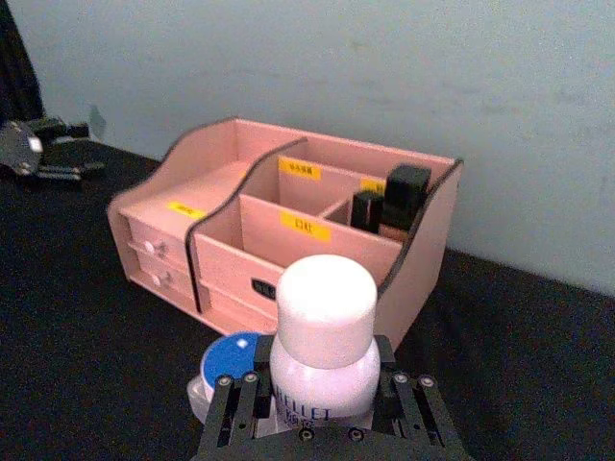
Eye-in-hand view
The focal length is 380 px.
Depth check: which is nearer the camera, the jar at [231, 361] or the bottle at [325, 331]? the bottle
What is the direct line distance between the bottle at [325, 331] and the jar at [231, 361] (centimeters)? 15.0cm
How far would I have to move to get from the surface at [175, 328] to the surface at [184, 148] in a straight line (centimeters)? 19.5cm
